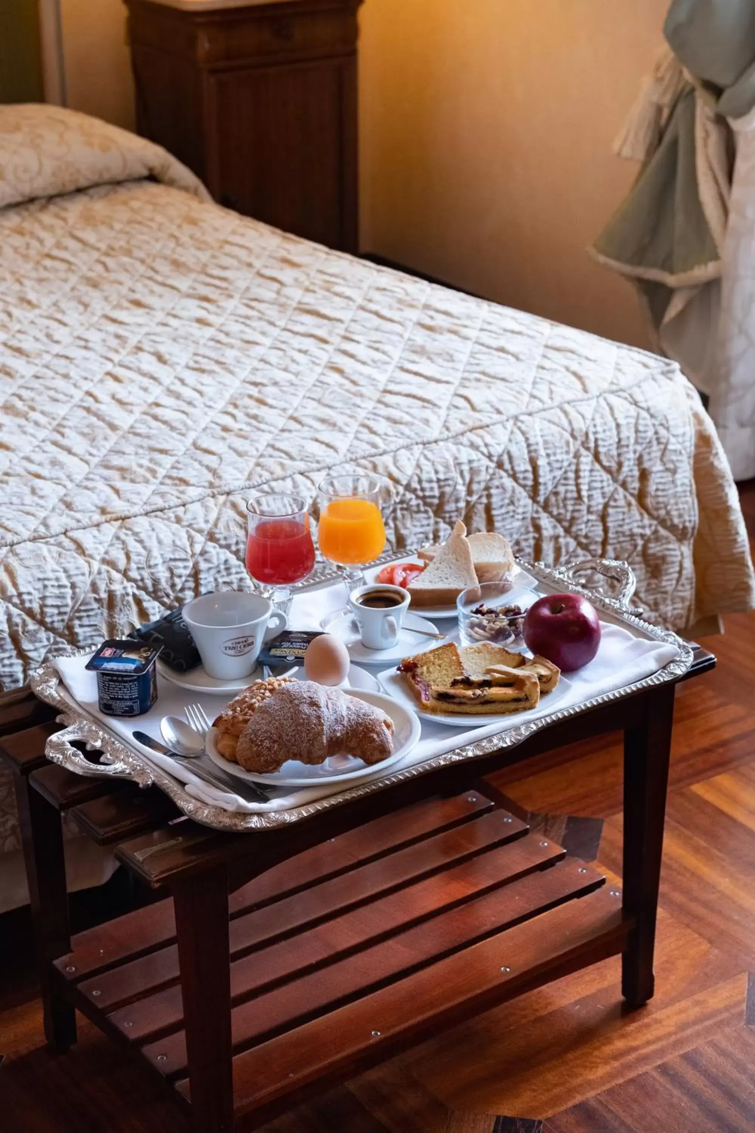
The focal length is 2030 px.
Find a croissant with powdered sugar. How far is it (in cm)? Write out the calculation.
Pixel: (313, 729)
Edges: (239, 737), (392, 723)
Apparent size = √((392 - 239)² + (737 - 723)²) = 154 px
Actual size ≈ 14.2 cm
Distance = focal length × actual size / apparent size = 2030 × 14.2 / 154 = 187.2 cm
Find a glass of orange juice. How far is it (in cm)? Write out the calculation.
Pixel: (352, 522)
Edges: (349, 589), (356, 474)
Apparent size = √((356 - 349)² + (589 - 474)²) = 115 px
Actual size ≈ 12.5 cm
Distance = focal length × actual size / apparent size = 2030 × 12.5 / 115 = 220.7 cm
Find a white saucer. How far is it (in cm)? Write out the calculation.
Pixel: (339, 763)
Edges: (230, 774), (420, 729)
Apparent size = √((420 - 230)² + (774 - 729)²) = 195 px
Actual size ≈ 18.4 cm
Distance = focal length × actual size / apparent size = 2030 × 18.4 / 195 = 191.5 cm
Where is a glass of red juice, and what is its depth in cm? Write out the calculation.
Pixel: (279, 544)
Edges: (276, 494), (282, 608)
Apparent size = √((282 - 276)² + (608 - 494)²) = 114 px
Actual size ≈ 12.0 cm
Distance = focal length × actual size / apparent size = 2030 × 12.0 / 114 = 213.7 cm
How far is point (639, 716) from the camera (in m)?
2.098
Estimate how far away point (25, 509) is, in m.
2.353
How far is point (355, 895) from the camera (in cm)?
221.5
